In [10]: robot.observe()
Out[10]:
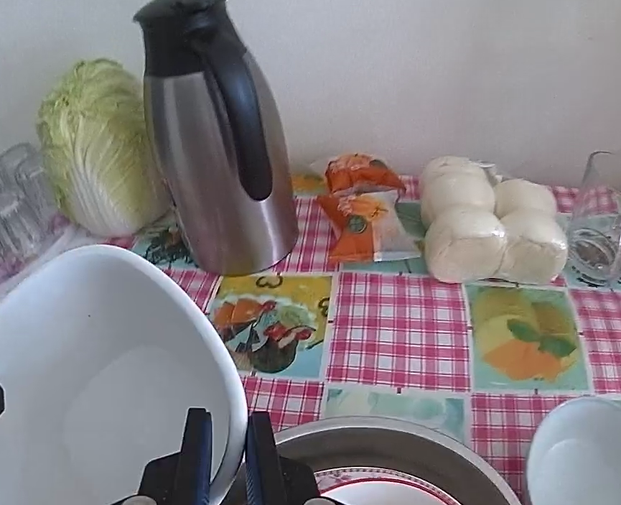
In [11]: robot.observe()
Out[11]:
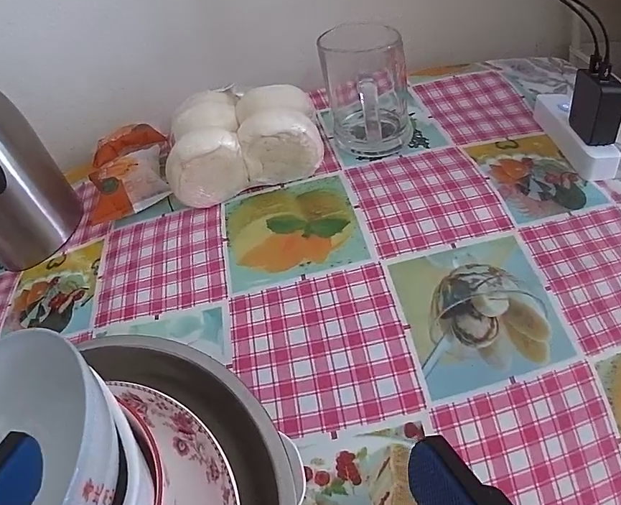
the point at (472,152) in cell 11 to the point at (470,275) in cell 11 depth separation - 0.096 m.
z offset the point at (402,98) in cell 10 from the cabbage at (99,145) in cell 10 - 0.125 m.
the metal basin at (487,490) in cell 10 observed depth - 0.230 m.
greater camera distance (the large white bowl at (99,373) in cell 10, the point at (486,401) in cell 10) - The point at (486,401) in cell 10.
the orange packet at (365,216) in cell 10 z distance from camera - 0.438 m.
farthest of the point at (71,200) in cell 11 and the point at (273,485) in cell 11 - The point at (71,200) in cell 11.
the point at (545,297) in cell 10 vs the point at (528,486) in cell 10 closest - The point at (528,486) in cell 10.
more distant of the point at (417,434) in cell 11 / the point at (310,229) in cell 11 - The point at (310,229) in cell 11.
